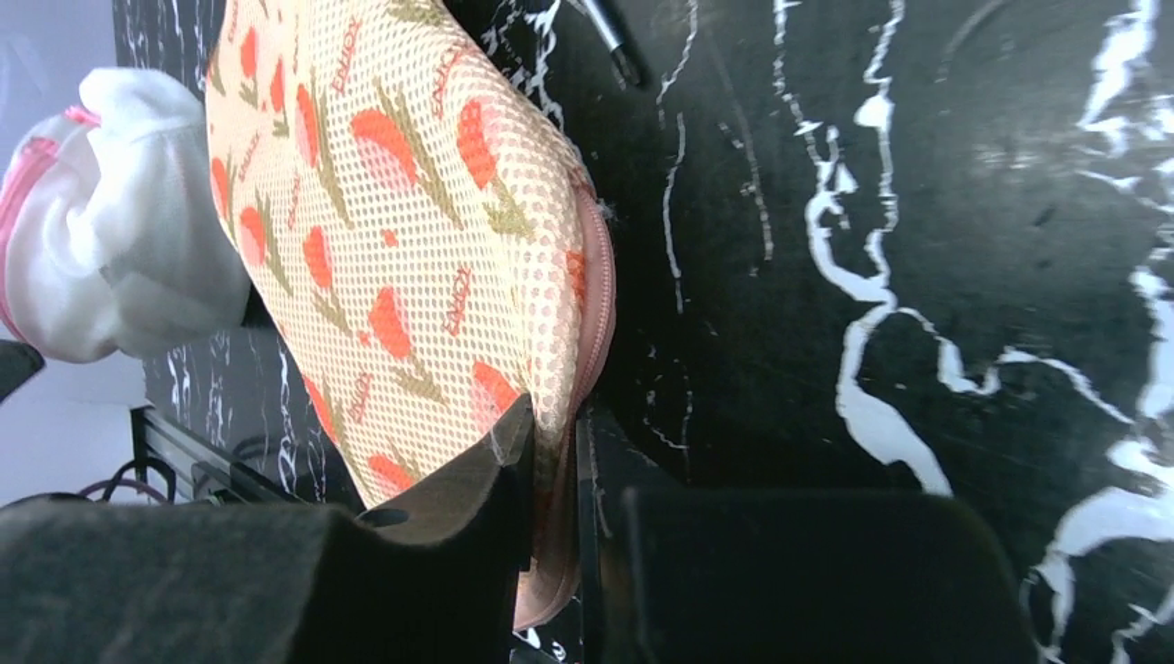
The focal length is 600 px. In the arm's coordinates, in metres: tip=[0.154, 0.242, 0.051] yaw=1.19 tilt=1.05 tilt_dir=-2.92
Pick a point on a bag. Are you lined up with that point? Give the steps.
Bag: pixel (123, 277)
Where the gripper would land if lowered straight down: (653, 389)
Offset right in the image ≈ -0.283 m
Offset up in the image ≈ 0.036 m
Image right, in the arm's axes = (cos(yaw), sin(yaw)) = (cos(1.19), sin(1.19)) = (0.372, 0.928)
Image up, in the arm's axes = (-sin(yaw), cos(yaw)) = (-0.928, 0.372)
Move = offset right × image right + offset up × image up = -0.283 × (0.372, 0.928) + 0.036 × (-0.928, 0.372) = (-0.139, -0.249) m
Goal = tip + move = (0.154, 0.242) + (-0.139, -0.249) = (0.015, -0.007) m
Distance to move = √((-0.139)² + (-0.249)²) = 0.285 m
Lined up (within 0.02 m)? 0.285 ≥ 0.02, so no
